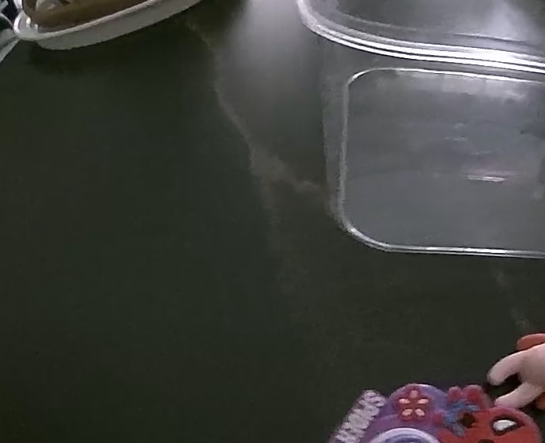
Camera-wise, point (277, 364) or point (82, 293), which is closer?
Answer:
Point (277, 364).
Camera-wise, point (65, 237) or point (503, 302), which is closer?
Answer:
Point (503, 302).
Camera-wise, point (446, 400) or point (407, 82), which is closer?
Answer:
Point (446, 400).
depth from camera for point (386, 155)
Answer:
About 8.5 inches.
